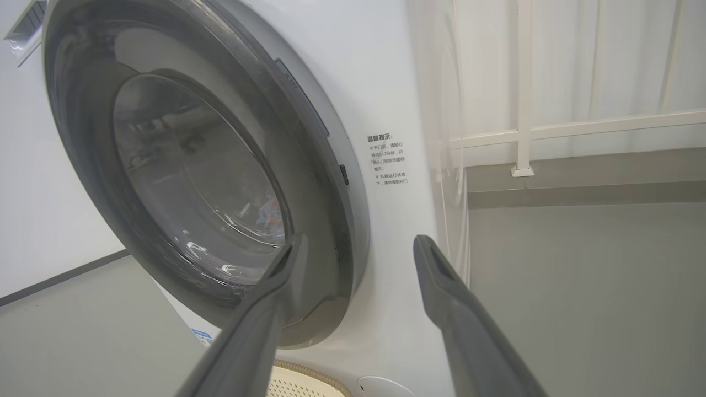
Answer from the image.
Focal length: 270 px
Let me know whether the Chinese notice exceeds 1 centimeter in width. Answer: Yep
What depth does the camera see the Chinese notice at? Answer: About 23.9 centimeters
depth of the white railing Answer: About 89.8 centimeters
